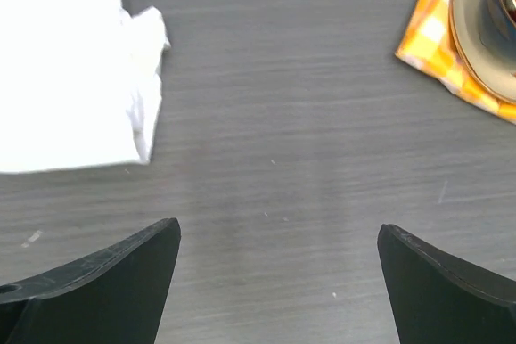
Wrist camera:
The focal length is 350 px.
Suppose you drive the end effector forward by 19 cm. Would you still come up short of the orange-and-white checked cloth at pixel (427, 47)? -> Yes.
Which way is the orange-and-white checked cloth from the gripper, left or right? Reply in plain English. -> Should be right.
